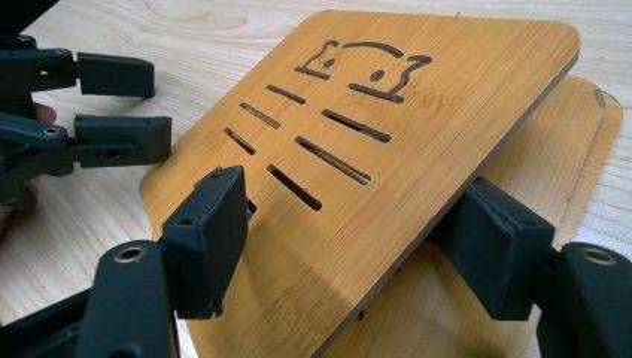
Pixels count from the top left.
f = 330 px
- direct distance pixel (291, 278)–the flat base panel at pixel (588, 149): 0.11 m
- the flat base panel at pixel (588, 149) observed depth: 0.11 m
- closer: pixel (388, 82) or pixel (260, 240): pixel (260, 240)
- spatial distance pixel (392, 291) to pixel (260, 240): 0.05 m
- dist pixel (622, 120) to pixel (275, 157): 0.13 m
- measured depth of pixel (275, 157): 0.13 m
